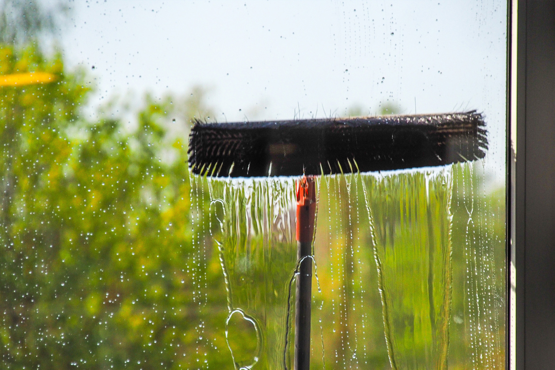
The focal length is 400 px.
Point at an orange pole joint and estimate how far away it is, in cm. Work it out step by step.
Pixel: (306, 208)
Opposite edges: (304, 242), (306, 176)
Size in the image = sqrt((306 - 304)**2 + (242 - 176)**2) = 66 px
Actual size ~ 9.1 cm
Depth = focal length * actual size / size in the image = 400 * 9.1 / 66 = 55.2 cm
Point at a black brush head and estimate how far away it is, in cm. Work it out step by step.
Pixel: (335, 144)
Opposite edges: (190, 153), (485, 137)
Size in the image = sqrt((485 - 190)**2 + (153 - 137)**2) = 295 px
Actual size ~ 39.2 cm
Depth = focal length * actual size / size in the image = 400 * 39.2 / 295 = 53.2 cm
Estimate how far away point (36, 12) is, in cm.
51.7
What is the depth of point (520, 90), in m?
0.586
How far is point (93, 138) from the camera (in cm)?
52.5
